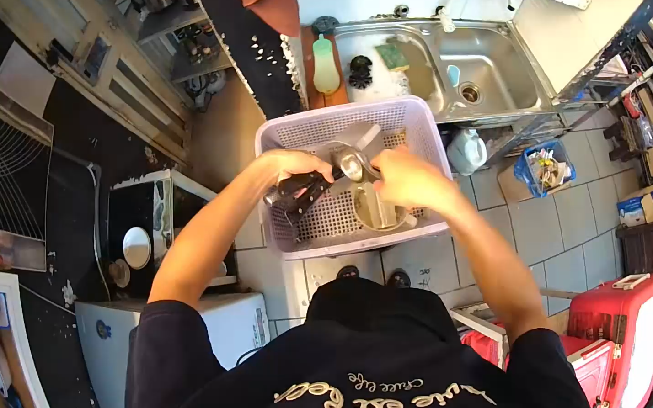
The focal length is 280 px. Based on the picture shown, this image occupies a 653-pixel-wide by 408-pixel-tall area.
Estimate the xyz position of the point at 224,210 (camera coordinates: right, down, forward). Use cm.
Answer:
(-14.1, 1.1, 37.2)

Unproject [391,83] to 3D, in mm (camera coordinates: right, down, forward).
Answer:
(202, -375, 806)

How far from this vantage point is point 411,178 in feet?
1.06

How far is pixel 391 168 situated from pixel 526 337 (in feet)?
0.94

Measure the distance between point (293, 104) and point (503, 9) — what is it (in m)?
0.93

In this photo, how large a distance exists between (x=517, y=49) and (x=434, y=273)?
3.956ft

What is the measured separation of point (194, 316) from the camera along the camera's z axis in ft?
0.97

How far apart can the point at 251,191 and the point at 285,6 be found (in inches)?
10.89

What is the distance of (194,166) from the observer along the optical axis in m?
2.01

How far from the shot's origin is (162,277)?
0.992ft

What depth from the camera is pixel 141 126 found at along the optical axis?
139.7 centimetres

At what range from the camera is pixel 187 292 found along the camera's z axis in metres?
0.30

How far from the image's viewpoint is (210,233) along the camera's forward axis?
1.135 ft

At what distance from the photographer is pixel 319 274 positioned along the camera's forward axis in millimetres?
1578

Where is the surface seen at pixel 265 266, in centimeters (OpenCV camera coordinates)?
(-34.1, 35.2, 151.9)

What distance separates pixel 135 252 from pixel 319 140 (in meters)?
0.90

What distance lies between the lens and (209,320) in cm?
93.0
